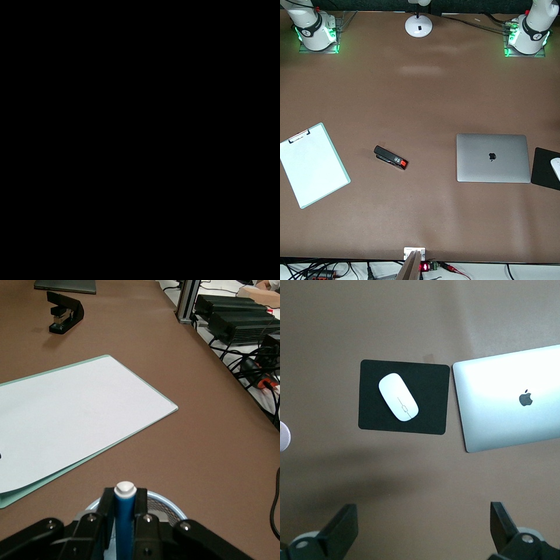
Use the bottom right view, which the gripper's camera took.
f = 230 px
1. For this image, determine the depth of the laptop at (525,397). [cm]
49.8cm
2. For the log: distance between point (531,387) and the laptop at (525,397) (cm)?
2.5cm
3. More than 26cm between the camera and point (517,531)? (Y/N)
N
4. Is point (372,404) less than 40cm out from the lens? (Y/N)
N
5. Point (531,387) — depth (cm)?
49.5cm
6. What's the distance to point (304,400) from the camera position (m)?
0.557m
